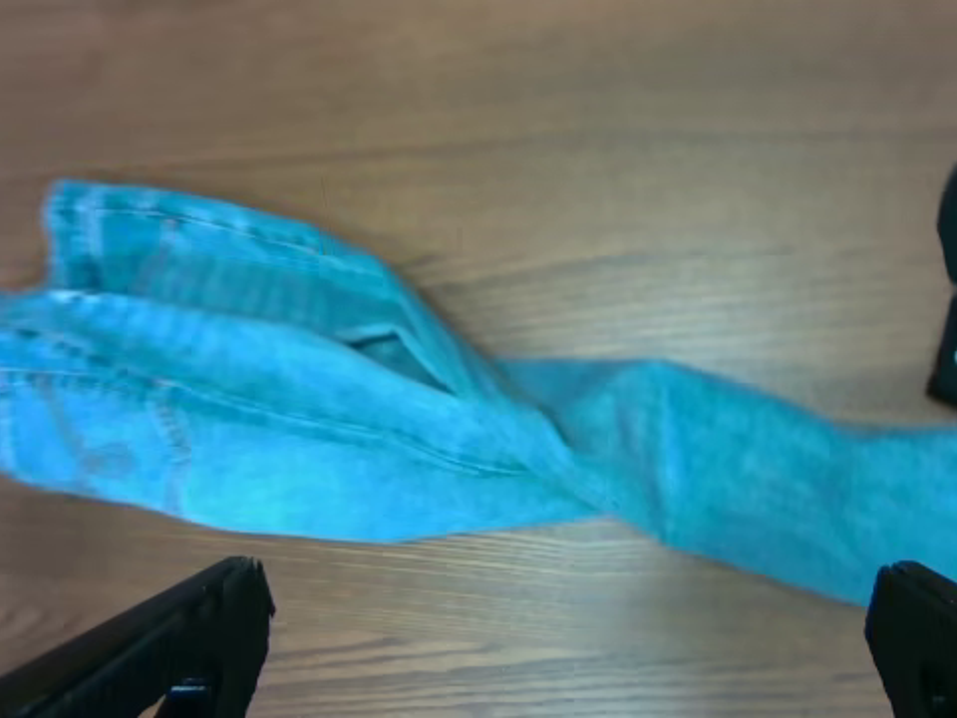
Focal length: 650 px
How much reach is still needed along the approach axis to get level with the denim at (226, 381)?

32.3 centimeters.

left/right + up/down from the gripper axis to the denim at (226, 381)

Go 23.8 centimeters left and 12.9 centimeters down.

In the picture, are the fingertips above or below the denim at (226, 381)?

In the picture, the fingertips are below the denim at (226, 381).

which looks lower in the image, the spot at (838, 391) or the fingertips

The fingertips are lower in the image.

